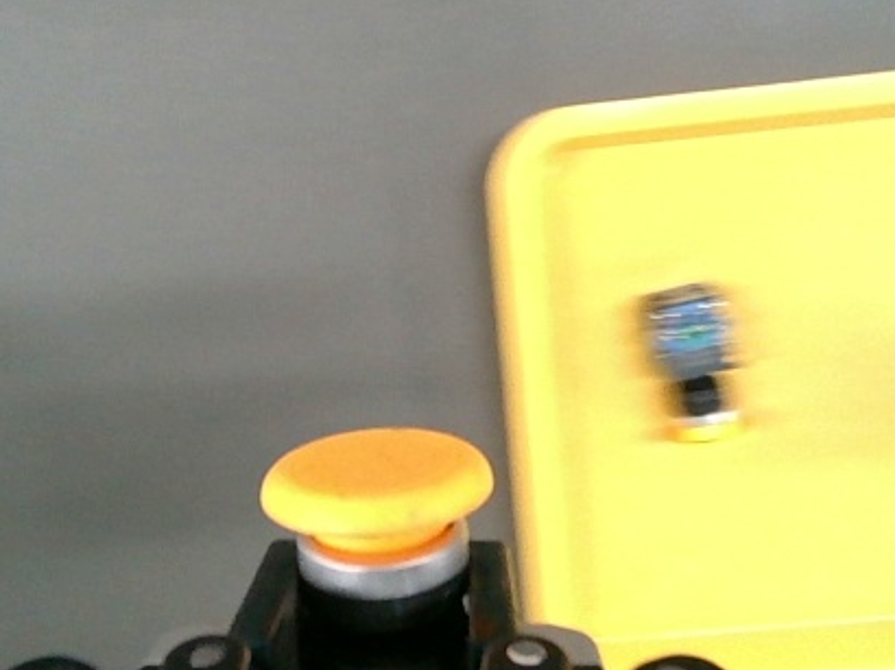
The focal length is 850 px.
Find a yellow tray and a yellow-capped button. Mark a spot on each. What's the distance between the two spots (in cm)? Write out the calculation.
Yellow tray: at (882, 223), depth ≈ 41.9 cm
Yellow-capped button: at (367, 492), depth ≈ 13.5 cm
Gap in the image plane ≈ 24.8 cm
Depth gap = 41.9 - 13.5 = 28.4 cm
Total distance = sqrt(gap in the image plane^2 + depth gap^2) = sqrt(24.8^2 + 28.4^2) = 37.7 cm
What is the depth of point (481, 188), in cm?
42.2
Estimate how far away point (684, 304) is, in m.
0.402
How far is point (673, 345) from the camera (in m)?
0.402
